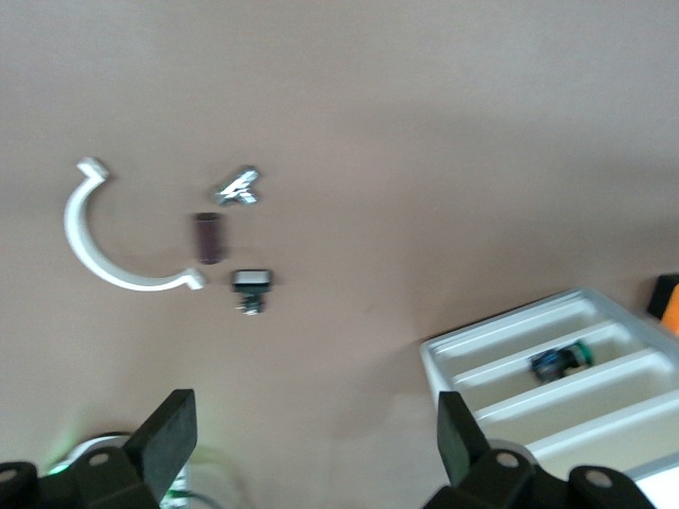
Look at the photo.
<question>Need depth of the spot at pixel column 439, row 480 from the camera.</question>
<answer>Approximately 32.4 inches.</answer>
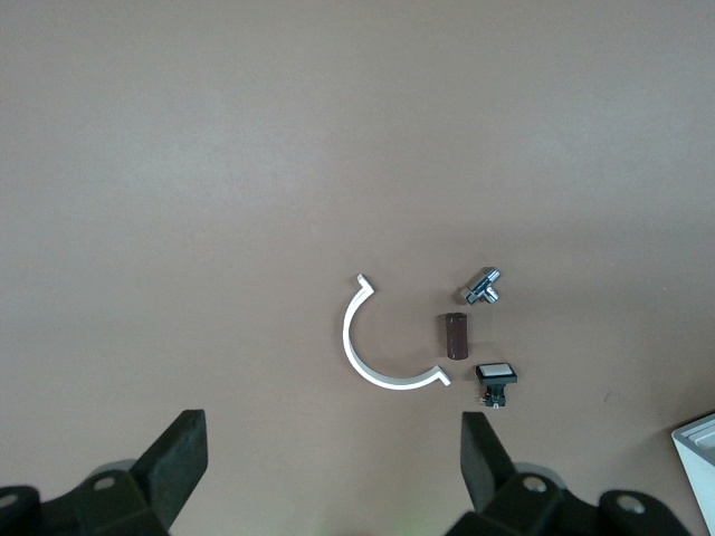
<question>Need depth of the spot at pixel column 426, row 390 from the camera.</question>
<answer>Approximately 25.0 inches.</answer>
